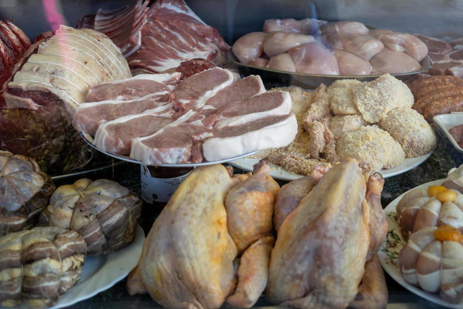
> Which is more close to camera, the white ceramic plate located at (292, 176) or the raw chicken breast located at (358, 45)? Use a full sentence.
Between the white ceramic plate located at (292, 176) and the raw chicken breast located at (358, 45), the one more in the foreground is the white ceramic plate.
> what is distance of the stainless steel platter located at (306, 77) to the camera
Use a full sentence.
The depth of the stainless steel platter located at (306, 77) is 1.021 m.
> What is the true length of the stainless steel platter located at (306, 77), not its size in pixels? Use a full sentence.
Based on the photo, the length of the stainless steel platter located at (306, 77) is estimated at 0.367 m.
